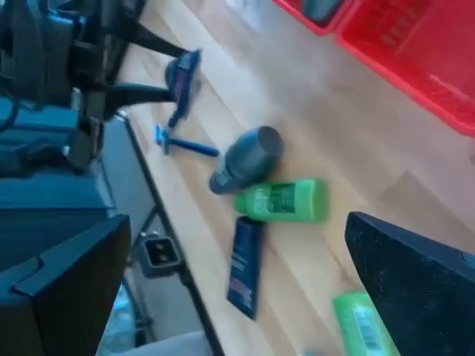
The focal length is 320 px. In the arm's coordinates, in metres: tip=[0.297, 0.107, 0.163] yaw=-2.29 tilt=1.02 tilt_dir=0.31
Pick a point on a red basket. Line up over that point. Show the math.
Red basket: at (448, 47)
Spot straight below the gripper: (445, 221)
Gap right in the image ≈ 0.009 m
Gap up in the image ≈ 0.116 m
Image right, in the arm's axes = (cos(yaw), sin(yaw)) = (cos(-2.29), sin(-2.29)) = (-0.659, -0.752)
Image up, in the arm's axes = (-sin(yaw), cos(yaw)) = (0.752, -0.659)
Move = gap right × image right + gap up × image up = 0.009 × (-0.659, -0.752) + 0.116 × (0.752, -0.659) = (0.081, -0.083) m
Target = tip + move = (0.297, 0.107) + (0.081, -0.083) = (0.378, 0.024) m
Distance to move = √(0.081² + (-0.083)²) = 0.116 m
Already lined up (within 0.02 m)? 0.116 ≥ 0.02, so no
